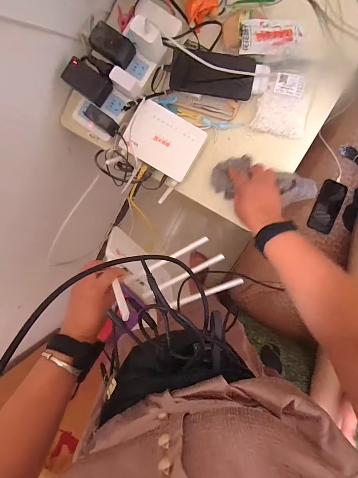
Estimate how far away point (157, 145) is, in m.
0.505
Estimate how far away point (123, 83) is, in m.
0.485
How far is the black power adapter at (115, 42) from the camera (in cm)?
50.0
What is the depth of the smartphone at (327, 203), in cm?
85.7
